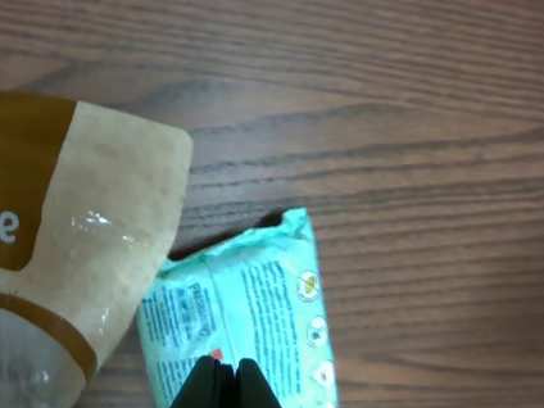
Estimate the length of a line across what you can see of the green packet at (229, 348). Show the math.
True span: about 7.3 cm
Edges: (146, 361), (327, 333)
Apparent span = sqrt((327 - 146)^2 + (361 - 333)^2) = 183 px
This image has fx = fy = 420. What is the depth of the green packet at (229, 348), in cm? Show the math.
Distance = focal length * true span / apparent span = 420 * 7.3 / 183 = 16.8 cm
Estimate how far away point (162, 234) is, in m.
0.145
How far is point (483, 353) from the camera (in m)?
0.215
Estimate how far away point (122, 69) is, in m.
0.168
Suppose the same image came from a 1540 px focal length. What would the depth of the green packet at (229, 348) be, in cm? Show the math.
Distance = focal length * true span / apparent span = 1540 * 7.3 / 183 = 61.4 cm
